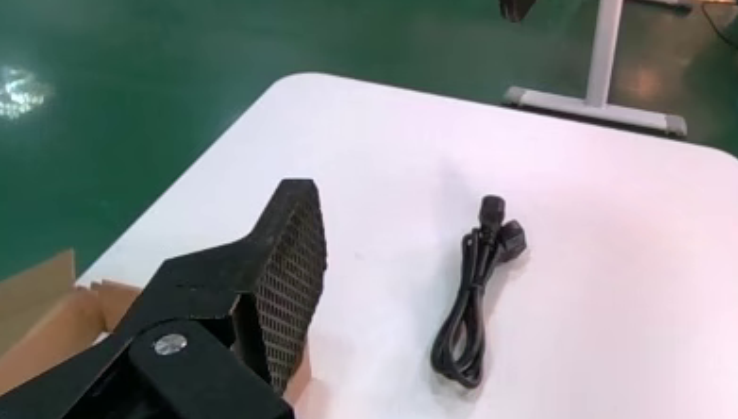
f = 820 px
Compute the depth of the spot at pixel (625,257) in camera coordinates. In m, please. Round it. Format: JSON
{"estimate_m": 0.81}
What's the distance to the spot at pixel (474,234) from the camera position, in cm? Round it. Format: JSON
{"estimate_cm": 81}
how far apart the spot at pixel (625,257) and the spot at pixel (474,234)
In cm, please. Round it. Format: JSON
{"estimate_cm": 16}
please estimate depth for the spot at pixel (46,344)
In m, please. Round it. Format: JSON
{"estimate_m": 0.68}
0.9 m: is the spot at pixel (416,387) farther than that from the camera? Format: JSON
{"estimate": false}
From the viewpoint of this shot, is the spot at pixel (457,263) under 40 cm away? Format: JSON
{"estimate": false}
